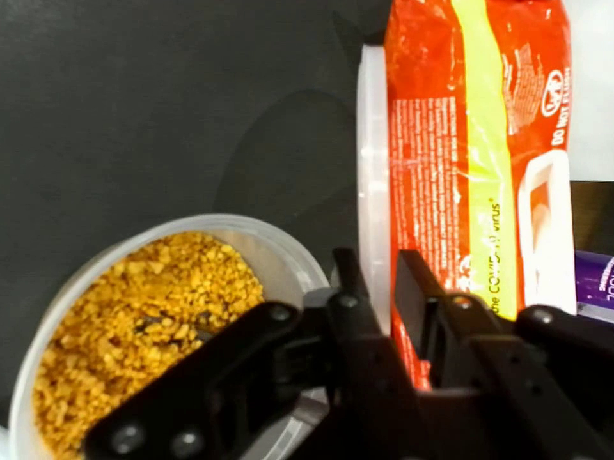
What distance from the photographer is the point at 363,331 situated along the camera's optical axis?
4.29 inches

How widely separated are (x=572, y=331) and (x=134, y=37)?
0.165 m

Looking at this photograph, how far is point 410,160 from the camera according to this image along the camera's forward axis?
0.231 m

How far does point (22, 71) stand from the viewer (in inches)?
5.80

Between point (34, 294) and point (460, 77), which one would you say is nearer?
point (34, 294)

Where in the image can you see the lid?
(373, 172)

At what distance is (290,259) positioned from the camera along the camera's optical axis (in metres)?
0.179

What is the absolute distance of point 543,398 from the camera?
8.5cm

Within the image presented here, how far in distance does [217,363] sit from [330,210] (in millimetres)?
147

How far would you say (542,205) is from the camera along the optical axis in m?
0.246

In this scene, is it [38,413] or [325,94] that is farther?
[325,94]

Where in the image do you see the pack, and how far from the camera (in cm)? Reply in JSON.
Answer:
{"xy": [430, 179], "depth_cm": 22.9}

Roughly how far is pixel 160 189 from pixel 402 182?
0.394 feet

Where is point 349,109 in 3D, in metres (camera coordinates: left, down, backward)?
(-0.021, -0.060, -0.235)

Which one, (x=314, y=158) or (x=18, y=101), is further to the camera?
(x=314, y=158)

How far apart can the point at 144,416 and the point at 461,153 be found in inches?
7.14

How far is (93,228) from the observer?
0.167m

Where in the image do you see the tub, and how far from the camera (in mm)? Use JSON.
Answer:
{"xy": [278, 268], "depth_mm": 189}

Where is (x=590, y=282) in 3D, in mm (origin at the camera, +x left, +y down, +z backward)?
(-185, 34, -311)

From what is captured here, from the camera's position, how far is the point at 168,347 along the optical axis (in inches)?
6.89
